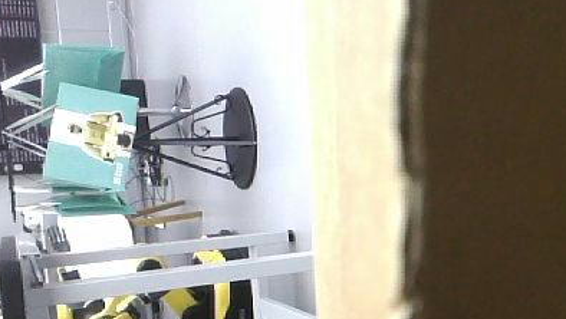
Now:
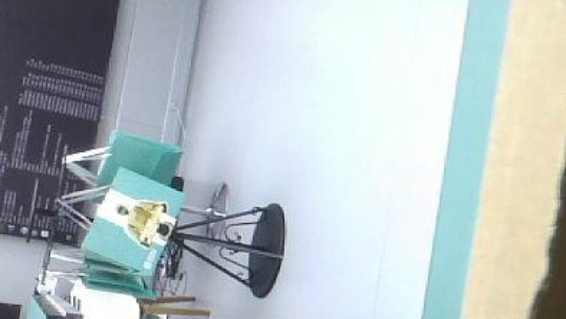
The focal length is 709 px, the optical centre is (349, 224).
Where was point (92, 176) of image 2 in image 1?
[36, 98]
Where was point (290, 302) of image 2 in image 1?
[275, 187]
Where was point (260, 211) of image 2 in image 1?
[224, 99]
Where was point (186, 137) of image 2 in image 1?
[135, 35]
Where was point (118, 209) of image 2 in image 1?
[70, 128]
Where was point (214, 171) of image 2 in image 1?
[171, 66]
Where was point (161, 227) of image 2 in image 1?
[121, 138]
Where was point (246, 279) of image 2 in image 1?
[226, 173]
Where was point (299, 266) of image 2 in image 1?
[276, 150]
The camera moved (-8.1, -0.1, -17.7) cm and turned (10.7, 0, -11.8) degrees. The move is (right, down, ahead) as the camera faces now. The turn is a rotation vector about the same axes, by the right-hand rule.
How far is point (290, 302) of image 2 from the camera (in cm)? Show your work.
Match in image 1: (275, 187)
Lens distortion: small
Corrected for the turn = (275, 187) rotated by (-10.7, 0, 11.8) degrees = (270, 305)
Shift in x = 270 - 290 = -20 px
Pixels from centre = 270 - 349 = -79 px
Depth = (focal length * move right - pixels from centre * move ahead) / shift = (709 * (-8.1) - (-79) * (-17.7)) / (-20) = (-5742.9 - 1398.3) / (-20) = -7141.2 / (-20) = 357.1 cm
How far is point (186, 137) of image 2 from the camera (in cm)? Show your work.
Match in image 1: (135, 35)
Lens distortion: small
Corrected for the turn = (135, 35) rotated by (-10.7, 0, 11.8) degrees = (171, 133)
Shift in x = 171 - 186 = -15 px
Pixels from centre = 171 - 349 = -178 px
Depth = (focal length * move right - pixels from centre * move ahead) / shift = (709 * (-8.1) - (-178) * (-17.7)) / (-15) = (-5742.9 - 3150.6) / (-15) = -8893.5 / (-15) = 592.9 cm
